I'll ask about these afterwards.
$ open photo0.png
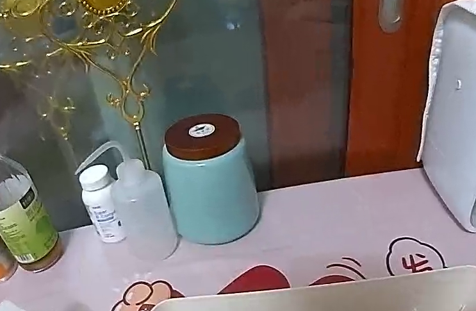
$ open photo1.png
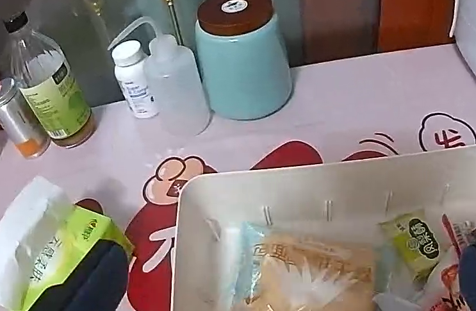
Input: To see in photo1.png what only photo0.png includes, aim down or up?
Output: up
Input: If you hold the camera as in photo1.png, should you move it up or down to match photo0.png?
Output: up
